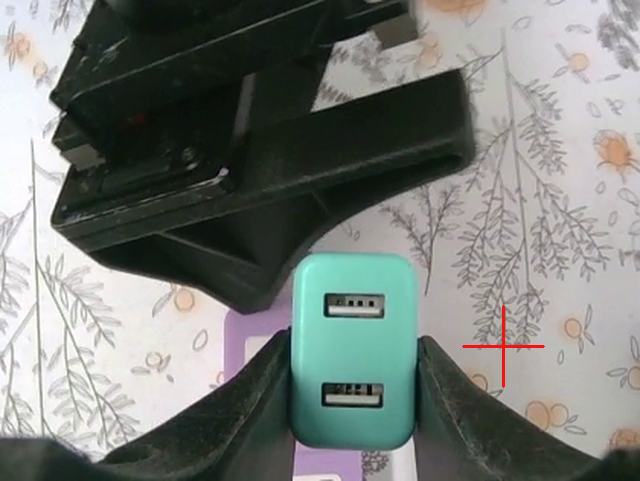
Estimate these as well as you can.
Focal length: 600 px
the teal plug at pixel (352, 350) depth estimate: 11.9 centimetres
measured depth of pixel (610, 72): 29.3 centimetres
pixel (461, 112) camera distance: 11.6 centimetres
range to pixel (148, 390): 24.0 centimetres
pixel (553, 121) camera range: 28.4 centimetres
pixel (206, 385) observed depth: 24.2 centimetres
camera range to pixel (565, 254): 26.9 centimetres
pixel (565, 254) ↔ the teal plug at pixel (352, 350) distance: 18.5 centimetres
